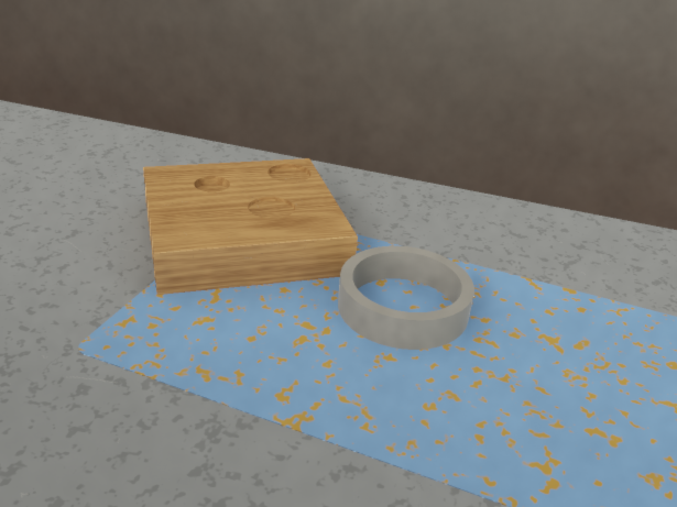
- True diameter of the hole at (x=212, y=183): 0.03 m
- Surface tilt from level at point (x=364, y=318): 90°
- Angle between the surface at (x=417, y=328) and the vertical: 0°
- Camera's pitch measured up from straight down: 59°
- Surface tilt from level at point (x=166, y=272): 90°
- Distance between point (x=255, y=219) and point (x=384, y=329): 0.14 m
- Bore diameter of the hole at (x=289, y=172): 0.04 m
